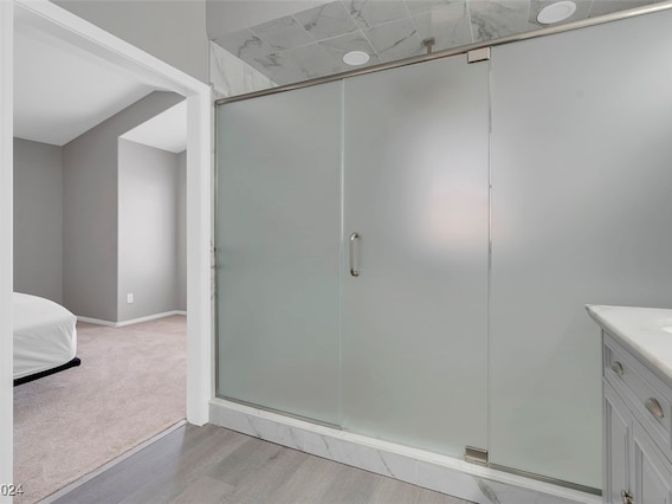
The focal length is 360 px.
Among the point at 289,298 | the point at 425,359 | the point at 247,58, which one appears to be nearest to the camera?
the point at 425,359

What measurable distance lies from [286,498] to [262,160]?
5.70 ft

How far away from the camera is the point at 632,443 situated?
96 centimetres

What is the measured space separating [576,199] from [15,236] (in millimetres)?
6232

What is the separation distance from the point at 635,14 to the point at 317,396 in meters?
2.19

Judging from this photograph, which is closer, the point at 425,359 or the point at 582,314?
the point at 582,314

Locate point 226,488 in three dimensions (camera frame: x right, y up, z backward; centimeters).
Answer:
(-51, -109, -168)

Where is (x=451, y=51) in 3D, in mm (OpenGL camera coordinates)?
(523, 909, -1644)

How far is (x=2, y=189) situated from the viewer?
1.35m

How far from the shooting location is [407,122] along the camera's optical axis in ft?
5.72

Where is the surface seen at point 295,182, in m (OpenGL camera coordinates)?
(-0.23, 0.39, -2.05)

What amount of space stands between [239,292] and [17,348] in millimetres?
1631

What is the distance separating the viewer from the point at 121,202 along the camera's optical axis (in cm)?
481

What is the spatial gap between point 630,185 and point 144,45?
7.56ft

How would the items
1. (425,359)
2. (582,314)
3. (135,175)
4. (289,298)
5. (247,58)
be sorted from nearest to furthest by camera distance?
(582,314)
(425,359)
(289,298)
(247,58)
(135,175)

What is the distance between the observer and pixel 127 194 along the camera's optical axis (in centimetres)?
490

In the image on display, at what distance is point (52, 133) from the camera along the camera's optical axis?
16.0ft

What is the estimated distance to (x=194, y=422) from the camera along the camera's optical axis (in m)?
2.27

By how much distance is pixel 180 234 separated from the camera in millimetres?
5668

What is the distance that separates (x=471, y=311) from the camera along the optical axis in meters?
1.64

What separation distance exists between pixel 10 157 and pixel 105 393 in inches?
79.3

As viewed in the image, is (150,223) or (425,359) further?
(150,223)
